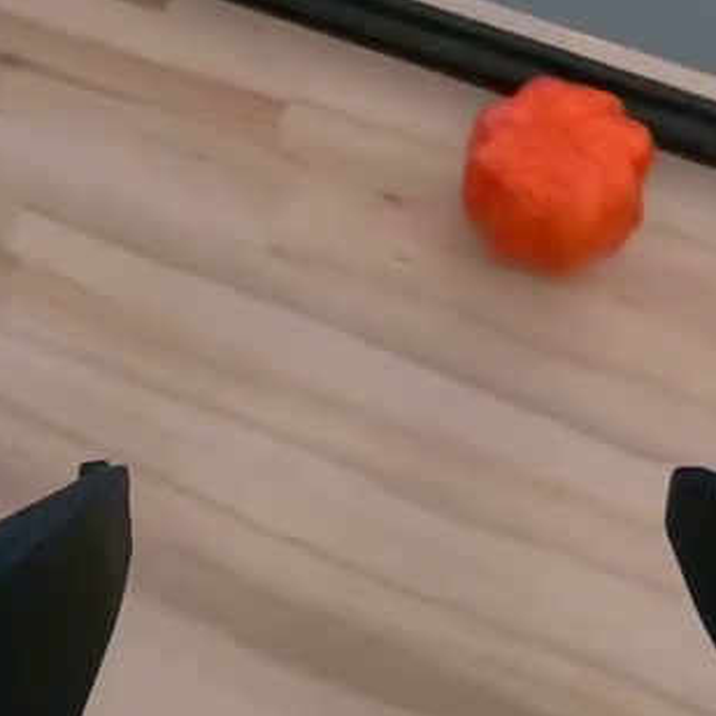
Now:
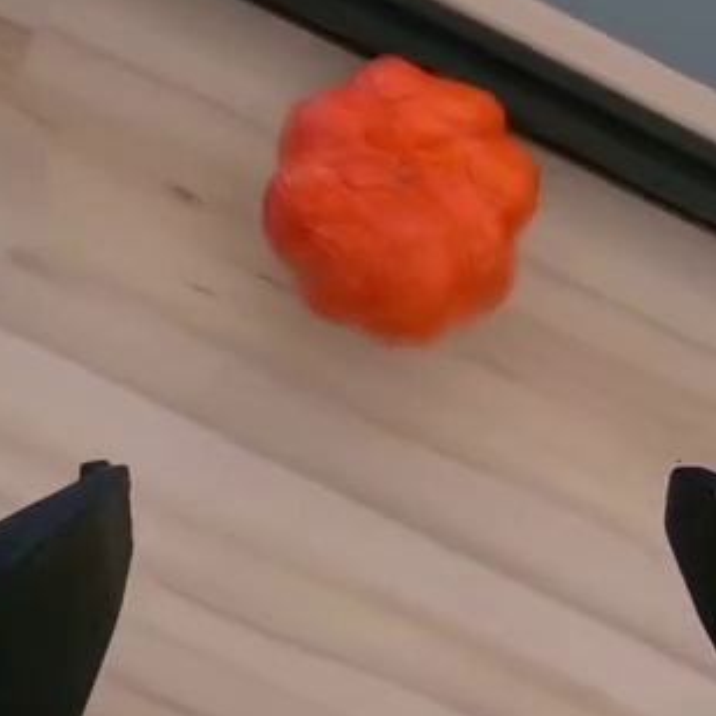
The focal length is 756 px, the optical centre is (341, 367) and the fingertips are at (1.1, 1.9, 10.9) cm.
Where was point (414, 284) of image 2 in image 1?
[574, 210]
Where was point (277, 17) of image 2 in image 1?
[454, 79]
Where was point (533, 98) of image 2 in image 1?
[640, 106]
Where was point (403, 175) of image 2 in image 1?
[560, 139]
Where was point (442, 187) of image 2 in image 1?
[588, 144]
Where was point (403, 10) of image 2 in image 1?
[541, 58]
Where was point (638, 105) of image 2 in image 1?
[708, 101]
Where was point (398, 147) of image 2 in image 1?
[555, 124]
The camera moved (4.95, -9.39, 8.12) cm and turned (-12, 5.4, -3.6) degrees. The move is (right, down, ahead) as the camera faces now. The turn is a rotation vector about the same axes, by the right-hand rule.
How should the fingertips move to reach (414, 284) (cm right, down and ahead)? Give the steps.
Match in image 1: (574, 210)
Lens distortion: small
Without the rotation = (574, 210) rotated by (12, -5.4, 3.6) degrees = (525, 55)
Disparity in y = 55 - 284 = -229 px
Pixels from centre = 55 - 367 = -312 px
Depth = (focal length × move down - pixels from centre × move ahead) / disparity = (756 × (-9.39) - (-312) × 8.12) / (-229) = (-7098.84 - (-2533.44)) / (-229) = -4565.4 / (-229) = 19.9 cm
Right of the camera = (x - centre x) × depth / focal length = (414 - 341) × 19.9 / 756 = 1.9 cm
Down from the camera = (y - centre y) × depth / focal length = (284 - 367) × 19.9 / 756 = -2.2 cm
From the fingertips = (right, down, depth) - fingertips = (1.9, -2.2, 19.9) - (1.1, 1.9, 10.9) = (0.8, -4.1, 9.0) cm
Would the fingertips close on that exact spot? no
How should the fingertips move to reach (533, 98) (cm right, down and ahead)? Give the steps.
Match in image 1: (640, 106)
Lens distortion: small
Without the rotation = (640, 106) rotated by (12, -5.4, 3.6) degrees = (606, -55)
Disparity in y = -55 - 98 = -153 px
Pixels from centre = -55 - 367 = -422 px
Depth = (focal length × move down - pixels from centre × move ahead) / disparity = (756 × (-9.39) - (-422) × 8.12) / (-153) = (-7098.84 - (-3426.64)) / (-153) = -3672.2 / (-153) = 24.0 cm
Right of the camera = (x - centre x) × depth / focal length = (533 - 341) × 24.0 / 756 = 6.1 cm
Down from the camera = (y - centre y) × depth / focal length = (98 - 367) × 24.0 / 756 = -8.5 cm
From the fingertips = (right, down, depth) - fingertips = (6.1, -8.5, 24.0) - (1.1, 1.9, 10.9) = (5.0, -10.4, 13.1) cm
Would the fingertips close on that exact spot? no
